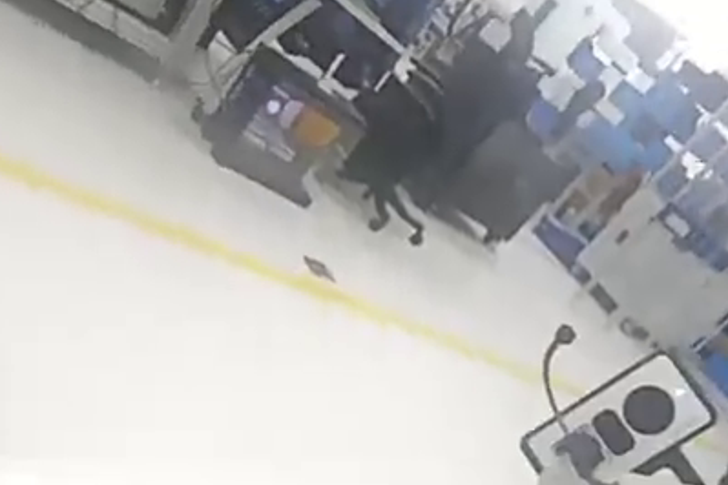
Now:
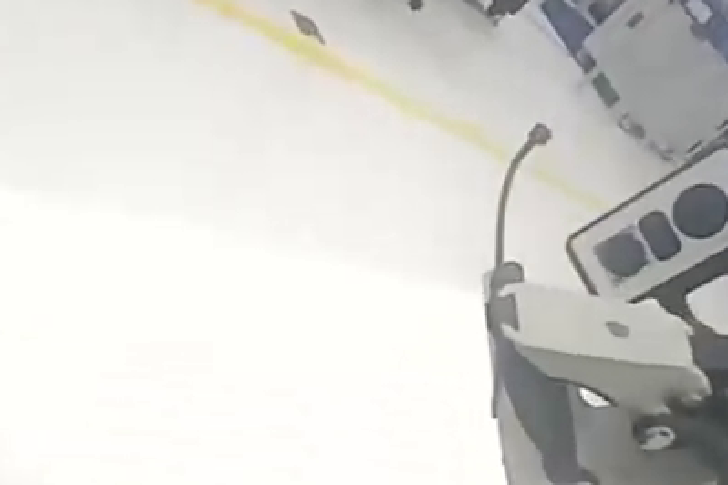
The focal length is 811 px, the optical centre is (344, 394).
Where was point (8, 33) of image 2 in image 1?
[49, 300]
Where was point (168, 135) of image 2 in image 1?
[193, 376]
